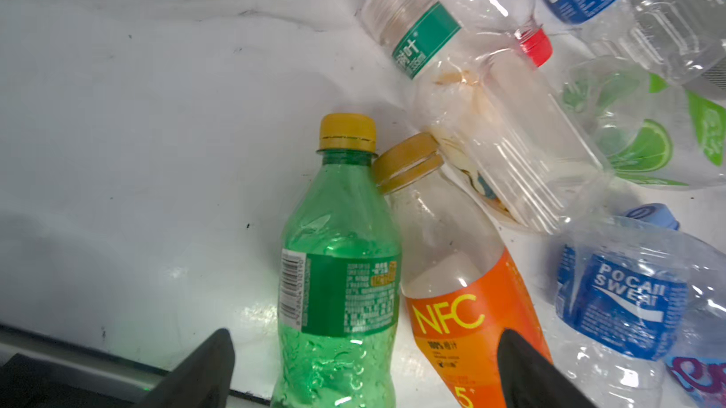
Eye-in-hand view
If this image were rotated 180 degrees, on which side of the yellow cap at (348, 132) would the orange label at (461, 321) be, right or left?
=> left
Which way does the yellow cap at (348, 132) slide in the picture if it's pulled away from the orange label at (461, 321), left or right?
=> left
